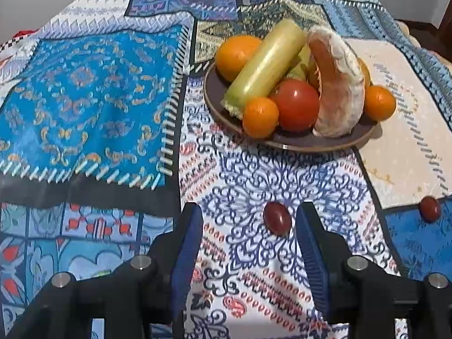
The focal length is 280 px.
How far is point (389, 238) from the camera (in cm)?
20.4
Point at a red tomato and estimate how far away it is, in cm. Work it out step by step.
Position in the image: (296, 99)
Edge pixels: (289, 78), (305, 129)
Apparent size = sqrt((305 - 289)**2 + (129 - 78)**2) = 53 px
Physical size ~ 4.8 cm
Depth = focal length * physical size / apparent size = 280 * 4.8 / 53 = 25.4 cm
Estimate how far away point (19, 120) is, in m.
0.21
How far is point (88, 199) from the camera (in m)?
0.20
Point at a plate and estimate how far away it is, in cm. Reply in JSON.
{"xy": [306, 142], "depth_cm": 25.2}
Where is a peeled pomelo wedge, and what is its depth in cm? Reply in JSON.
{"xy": [341, 75], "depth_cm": 23.5}
